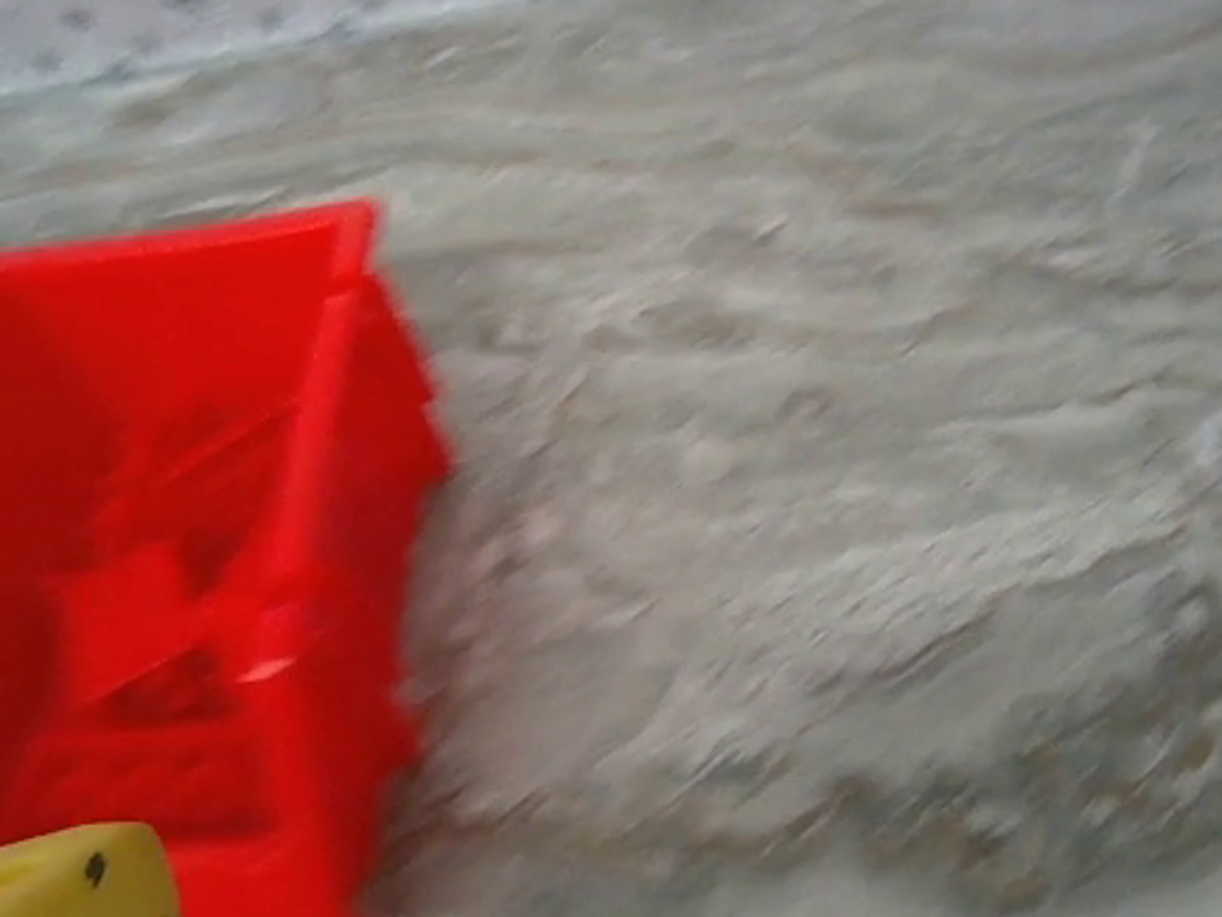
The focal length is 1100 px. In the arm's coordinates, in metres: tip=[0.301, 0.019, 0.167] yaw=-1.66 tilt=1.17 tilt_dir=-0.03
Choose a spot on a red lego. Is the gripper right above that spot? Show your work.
Red lego: pixel (113, 480)
Going straight down, the gripper lands: below the picture
Error right in the picture ≈ -0.189 m
Error up in the picture ≈ 0.170 m
Picture right, in the arm's axes = (cos(yaw), sin(yaw)) = (cos(-1.66), sin(-1.66)) = (-0.089, -0.996)
Picture up, in the arm's axes = (-sin(yaw), cos(yaw)) = (0.996, -0.089)
Move = error right × picture right + error up × picture up = -0.189 × (-0.089, -0.996) + 0.170 × (0.996, -0.089) = (0.186, 0.173) m
Target = tip + move = (0.301, 0.019) + (0.186, 0.173) = (0.487, 0.192) m
Length of the move = √(0.186² + 0.173²) = 0.254 m
Lined up (within 0.02 m)? 0.254 ≥ 0.02, so no
